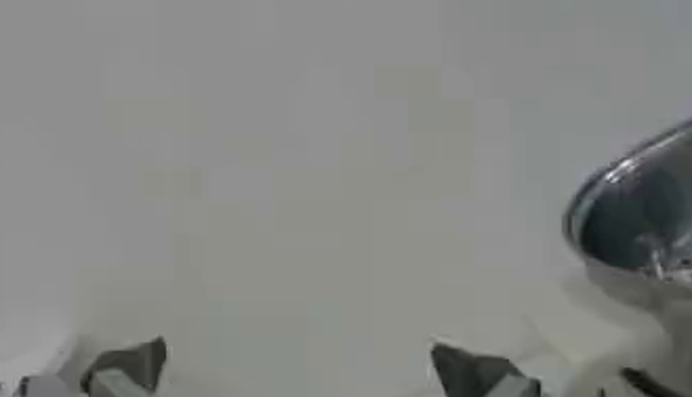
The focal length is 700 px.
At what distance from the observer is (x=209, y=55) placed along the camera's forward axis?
681 millimetres

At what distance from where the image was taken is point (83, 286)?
736 mm

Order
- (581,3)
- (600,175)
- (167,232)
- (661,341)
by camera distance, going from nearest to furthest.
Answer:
(661,341), (600,175), (581,3), (167,232)

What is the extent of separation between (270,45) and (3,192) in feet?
1.095

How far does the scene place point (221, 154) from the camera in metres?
0.702

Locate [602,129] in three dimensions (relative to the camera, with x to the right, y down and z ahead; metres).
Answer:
(0.240, -0.066, 0.685)

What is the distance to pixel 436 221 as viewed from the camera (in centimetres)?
71.1

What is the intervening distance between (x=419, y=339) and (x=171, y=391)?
0.911 feet

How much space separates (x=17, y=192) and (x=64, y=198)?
0.053 m

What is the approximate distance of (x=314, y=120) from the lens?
0.692 metres

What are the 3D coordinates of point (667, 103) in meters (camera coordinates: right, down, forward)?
(0.296, -0.088, 0.677)

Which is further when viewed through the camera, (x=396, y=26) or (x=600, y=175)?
(x=396, y=26)

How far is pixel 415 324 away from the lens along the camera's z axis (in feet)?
2.413

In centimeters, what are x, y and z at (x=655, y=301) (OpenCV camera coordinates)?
(14.0, 4.7, 33.4)

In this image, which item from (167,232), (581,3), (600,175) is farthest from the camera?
(167,232)

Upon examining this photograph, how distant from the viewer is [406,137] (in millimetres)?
693

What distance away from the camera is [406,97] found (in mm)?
684

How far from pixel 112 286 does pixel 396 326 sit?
0.308 meters

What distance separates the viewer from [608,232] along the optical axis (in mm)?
470

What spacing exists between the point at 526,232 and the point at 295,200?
232 mm

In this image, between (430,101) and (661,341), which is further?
(430,101)

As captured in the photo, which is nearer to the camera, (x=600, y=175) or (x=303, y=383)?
(x=600, y=175)

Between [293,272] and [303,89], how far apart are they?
7.49 inches
